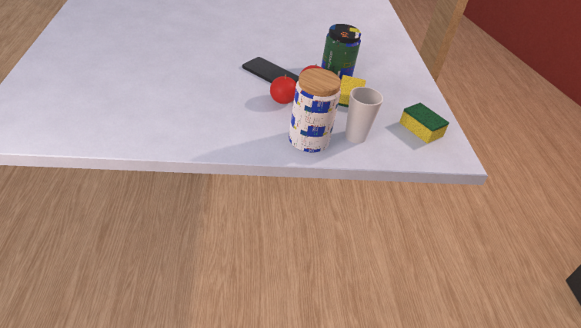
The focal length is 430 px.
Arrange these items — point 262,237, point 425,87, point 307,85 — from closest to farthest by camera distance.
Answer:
point 307,85, point 425,87, point 262,237

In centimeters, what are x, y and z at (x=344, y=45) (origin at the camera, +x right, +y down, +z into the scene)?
(12.6, -27.6, 101.4)

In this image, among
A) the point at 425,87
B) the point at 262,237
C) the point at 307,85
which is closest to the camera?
the point at 307,85

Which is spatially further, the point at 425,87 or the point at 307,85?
the point at 425,87

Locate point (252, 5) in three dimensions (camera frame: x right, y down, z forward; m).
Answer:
(-0.121, -0.498, 1.367)

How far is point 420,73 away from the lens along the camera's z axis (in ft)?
3.822

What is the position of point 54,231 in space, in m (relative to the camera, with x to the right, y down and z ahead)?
(-0.915, 0.262, 1.679)

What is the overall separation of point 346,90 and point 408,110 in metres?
0.147

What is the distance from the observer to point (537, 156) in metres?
2.404

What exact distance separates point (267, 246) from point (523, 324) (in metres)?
0.999

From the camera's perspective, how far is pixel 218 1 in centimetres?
136.4

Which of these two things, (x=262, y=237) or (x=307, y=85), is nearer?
(x=307, y=85)

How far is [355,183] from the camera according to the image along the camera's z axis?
2.073m

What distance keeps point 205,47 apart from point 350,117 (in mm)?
482

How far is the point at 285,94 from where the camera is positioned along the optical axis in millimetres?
947

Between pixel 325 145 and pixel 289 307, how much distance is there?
88.6cm

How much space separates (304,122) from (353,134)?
0.424 ft

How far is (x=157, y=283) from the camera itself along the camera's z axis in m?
1.567

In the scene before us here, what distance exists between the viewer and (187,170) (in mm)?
823

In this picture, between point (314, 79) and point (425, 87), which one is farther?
point (425, 87)

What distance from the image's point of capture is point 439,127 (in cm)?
92.0

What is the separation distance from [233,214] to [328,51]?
39.16 inches

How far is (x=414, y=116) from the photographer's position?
0.938 meters
